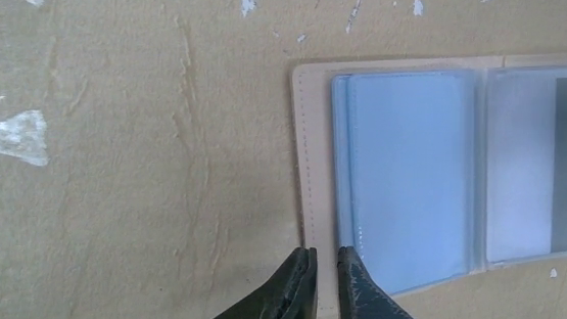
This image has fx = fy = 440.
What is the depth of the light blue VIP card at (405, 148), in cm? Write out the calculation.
Real size ≈ 9.5 cm
Endpoints: (402, 73), (412, 289)
Size in pixels = sqrt((412 - 402)^2 + (289 - 73)^2) = 216 px
Distance = focal length * real size / size in pixels = 440 * 9.5 / 216 = 19.4 cm
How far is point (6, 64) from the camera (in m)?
0.13
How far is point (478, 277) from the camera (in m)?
0.22
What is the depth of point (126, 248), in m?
0.15
